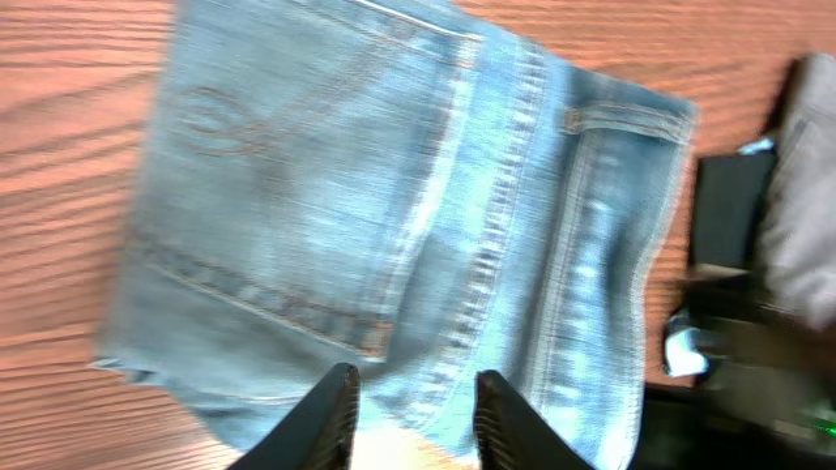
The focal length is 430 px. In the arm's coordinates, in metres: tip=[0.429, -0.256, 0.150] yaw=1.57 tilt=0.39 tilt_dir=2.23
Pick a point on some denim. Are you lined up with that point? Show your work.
Denim: pixel (408, 187)
Spot straight below the gripper: (333, 239)
Gap right in the picture ~ 0.042 m
Gap up in the picture ~ 0.028 m
Picture right, in the arm's axes = (cos(yaw), sin(yaw)) = (cos(1.57), sin(1.57)) = (0.001, 1.000)
Picture up, in the arm's axes = (-sin(yaw), cos(yaw)) = (-1.000, 0.001)
Move = gap right * picture right + gap up * picture up = 0.042 * (0.001, 1.000) + 0.028 * (-1.000, 0.001) = (-0.028, 0.042) m
New position = tip + move = (0.429, -0.256) + (-0.028, 0.042) = (0.401, -0.214) m
Distance to move = sqrt((-0.028)**2 + 0.042**2) = 0.050 m
Lined up (within 0.02 m)? 0.050 >= 0.02, so no
